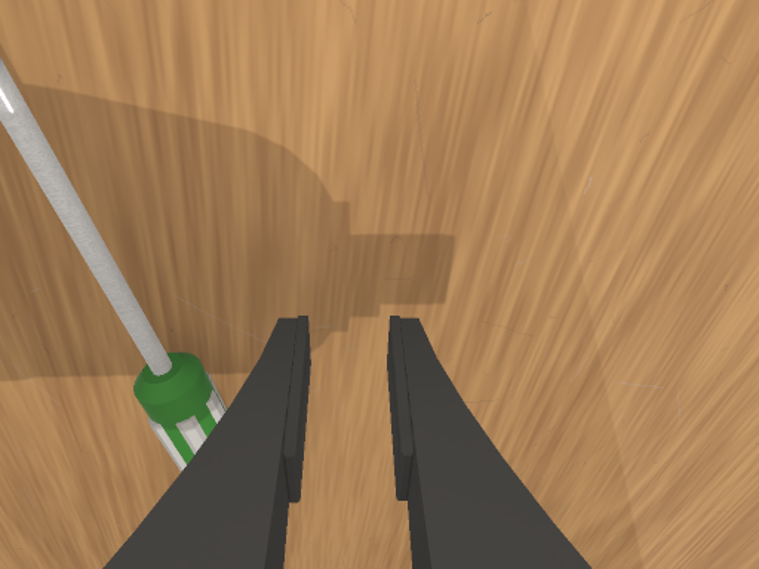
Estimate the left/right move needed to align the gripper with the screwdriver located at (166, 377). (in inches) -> Left by 1.5 inches
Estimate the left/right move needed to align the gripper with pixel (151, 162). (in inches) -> Left by 1.3 inches
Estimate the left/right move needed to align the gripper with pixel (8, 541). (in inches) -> Left by 4.4 inches
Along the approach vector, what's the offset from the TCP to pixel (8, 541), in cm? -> 1.2 centimetres
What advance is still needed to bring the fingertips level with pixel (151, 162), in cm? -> 1.2 centimetres
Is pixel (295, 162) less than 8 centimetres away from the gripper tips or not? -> Yes
